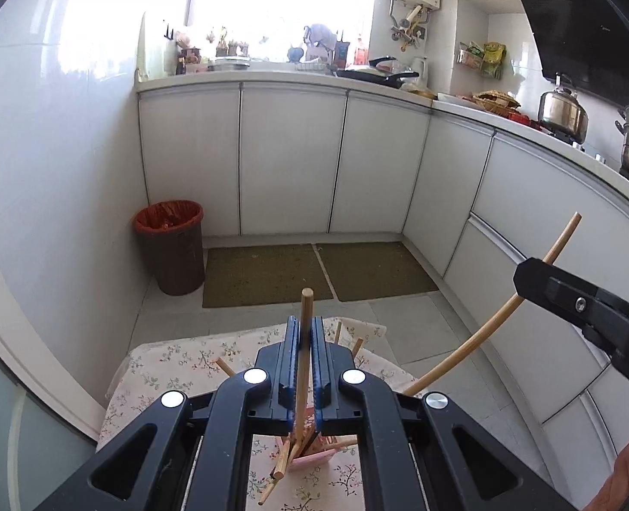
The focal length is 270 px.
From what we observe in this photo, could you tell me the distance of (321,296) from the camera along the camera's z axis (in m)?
1.001

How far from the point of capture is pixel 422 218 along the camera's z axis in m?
1.151

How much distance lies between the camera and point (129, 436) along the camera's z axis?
44 mm

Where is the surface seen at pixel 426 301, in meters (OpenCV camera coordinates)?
(0.469, 0.192, 1.031)

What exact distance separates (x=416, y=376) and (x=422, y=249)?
62.3cm

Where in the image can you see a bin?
[171,246]

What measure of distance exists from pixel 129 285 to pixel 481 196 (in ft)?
4.125

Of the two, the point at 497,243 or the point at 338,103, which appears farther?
the point at 338,103

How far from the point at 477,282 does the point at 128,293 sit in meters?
1.224

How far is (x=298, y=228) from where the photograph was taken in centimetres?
118.9

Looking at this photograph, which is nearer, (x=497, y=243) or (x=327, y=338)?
(x=327, y=338)

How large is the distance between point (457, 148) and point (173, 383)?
1.140 m

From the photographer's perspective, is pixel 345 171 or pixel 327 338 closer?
pixel 327 338

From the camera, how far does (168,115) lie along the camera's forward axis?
76.5 centimetres

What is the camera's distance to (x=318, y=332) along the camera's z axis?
0.106 m

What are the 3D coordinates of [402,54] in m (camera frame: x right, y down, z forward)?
(0.550, -1.238, 1.226)

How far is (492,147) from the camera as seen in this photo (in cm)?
69.6

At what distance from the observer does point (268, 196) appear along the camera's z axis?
106.4 cm

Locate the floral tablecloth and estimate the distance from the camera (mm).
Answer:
[187, 366], 416 mm

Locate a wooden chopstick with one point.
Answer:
(306, 306)
